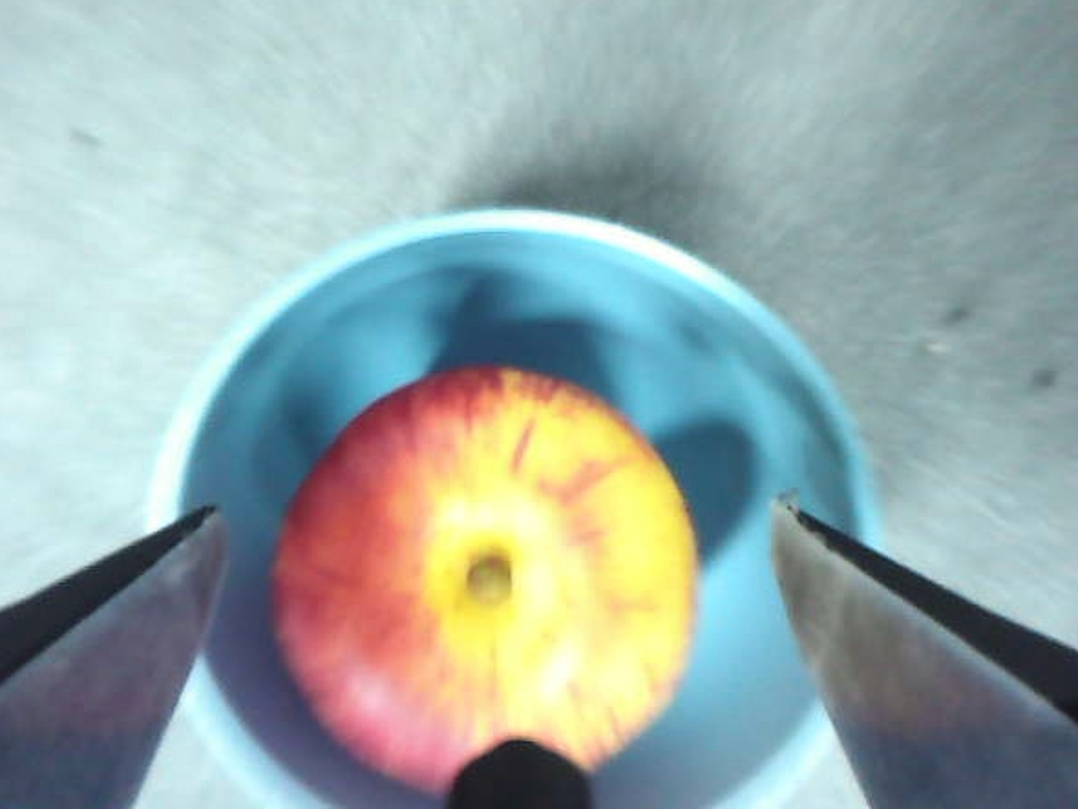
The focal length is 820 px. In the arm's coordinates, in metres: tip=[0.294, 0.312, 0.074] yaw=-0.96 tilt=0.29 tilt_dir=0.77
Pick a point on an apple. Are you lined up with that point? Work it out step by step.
Apple: pixel (486, 570)
Where the gripper would land: (507, 527)
Offset right in the image ≈ -0.003 m
Offset up in the image ≈ -0.005 m
Image right, in the arm's axes = (cos(yaw), sin(yaw)) = (cos(-0.96), sin(-0.96)) = (0.574, -0.819)
Image up, in the arm's axes = (-sin(yaw), cos(yaw)) = (0.819, 0.574)
Move = offset right · image right + offset up · image up = -0.003 · (0.574, -0.819) + (-0.005) · (0.819, 0.574) = (-0.006, 0.000) m
Goal = tip + move = (0.294, 0.312) + (-0.006, 0.000) = (0.288, 0.312) m
Distance to move = √((-0.006)² + 0.000²) = 0.006 m
Lined up (within 0.02 m)? 0.006 < 0.02, so yes
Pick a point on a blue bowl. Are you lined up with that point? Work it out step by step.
Blue bowl: pixel (589, 302)
Where the gripper would land: (507, 527)
Offset right in the image ≈ 0.015 m
Offset up in the image ≈ 0.036 m
Image right, in the arm's axes = (cos(yaw), sin(yaw)) = (cos(-0.96), sin(-0.96)) = (0.574, -0.819)
Image up, in the arm's axes = (-sin(yaw), cos(yaw)) = (0.819, 0.574)
Move = offset right · image right + offset up · image up = 0.015 · (0.574, -0.819) + 0.036 · (0.819, 0.574) = (0.038, 0.008) m
Goal = tip + move = (0.294, 0.312) + (0.038, 0.008) = (0.332, 0.320) m
Distance to move = √(0.038² + 0.008²) = 0.039 m
Lined up (within 0.02 m)? 0.039 ≥ 0.02, so no
